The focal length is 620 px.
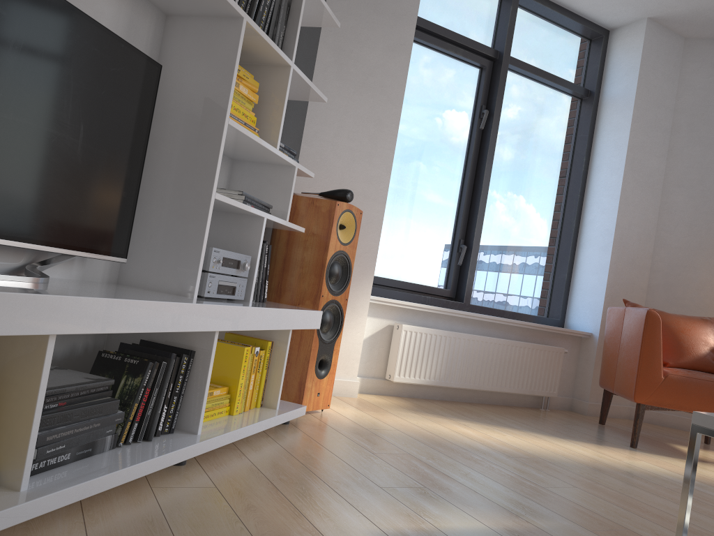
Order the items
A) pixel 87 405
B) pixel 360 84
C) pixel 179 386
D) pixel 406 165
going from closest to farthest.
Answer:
pixel 87 405 → pixel 179 386 → pixel 360 84 → pixel 406 165

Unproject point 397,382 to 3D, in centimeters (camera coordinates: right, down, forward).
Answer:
(25, 70, 380)

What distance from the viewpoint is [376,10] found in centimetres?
357

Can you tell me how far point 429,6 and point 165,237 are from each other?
3.04 metres

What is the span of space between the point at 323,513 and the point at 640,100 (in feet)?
13.7

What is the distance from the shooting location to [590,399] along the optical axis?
14.9 ft

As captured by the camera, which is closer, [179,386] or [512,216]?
[179,386]

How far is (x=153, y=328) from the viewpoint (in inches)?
61.4

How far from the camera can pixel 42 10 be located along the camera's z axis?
1488 mm

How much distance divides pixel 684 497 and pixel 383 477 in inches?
36.2

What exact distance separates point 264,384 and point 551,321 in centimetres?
293

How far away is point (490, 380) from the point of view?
13.6 ft

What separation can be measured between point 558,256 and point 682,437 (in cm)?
157

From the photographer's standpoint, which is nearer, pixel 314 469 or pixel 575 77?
pixel 314 469

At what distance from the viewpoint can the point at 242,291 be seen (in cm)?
232

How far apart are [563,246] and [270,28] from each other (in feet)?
11.0

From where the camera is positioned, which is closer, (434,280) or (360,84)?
(360,84)

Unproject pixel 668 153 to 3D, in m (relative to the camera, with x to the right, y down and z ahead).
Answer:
(2.42, -0.89, 4.80)

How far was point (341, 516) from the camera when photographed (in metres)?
1.67

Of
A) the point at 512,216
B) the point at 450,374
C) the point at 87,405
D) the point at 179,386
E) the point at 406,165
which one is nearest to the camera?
the point at 87,405

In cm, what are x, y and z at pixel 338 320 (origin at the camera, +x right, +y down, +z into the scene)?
(-9, 26, 300)

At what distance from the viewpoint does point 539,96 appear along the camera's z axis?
479cm

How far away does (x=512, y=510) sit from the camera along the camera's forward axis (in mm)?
1981
